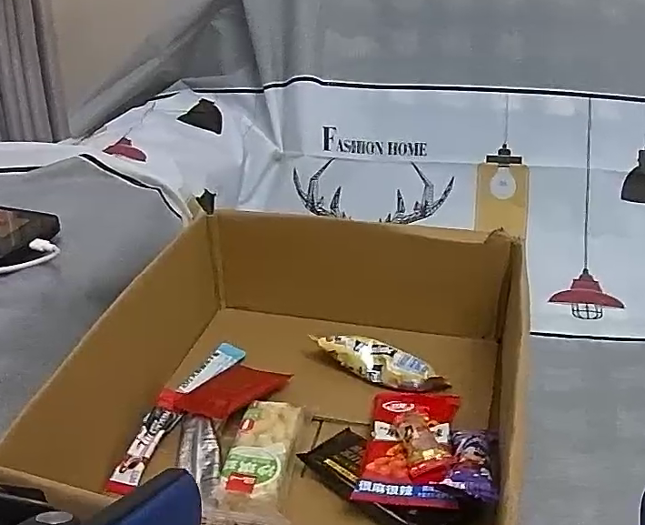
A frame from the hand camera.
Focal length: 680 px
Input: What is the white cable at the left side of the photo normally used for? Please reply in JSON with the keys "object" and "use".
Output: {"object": "white cable", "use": "charging an electronic device or transferring data"}
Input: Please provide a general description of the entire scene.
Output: An open container holding several colourful packages rests on a grey surface. Behind it is a pale printed fabric decorated with hanging lamps, antlers and the words "Fashion Home". Part of a dark device with a white cable is visible at the left edge.
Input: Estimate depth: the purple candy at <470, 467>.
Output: around 39.7 centimeters
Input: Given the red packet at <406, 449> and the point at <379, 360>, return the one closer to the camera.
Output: the red packet
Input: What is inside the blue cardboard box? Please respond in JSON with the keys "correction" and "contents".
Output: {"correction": "The cardboard box is brown, not blue.", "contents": "an assortment of small packaged items"}
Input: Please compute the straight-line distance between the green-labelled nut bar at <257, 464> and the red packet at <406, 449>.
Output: around 10.0 centimeters
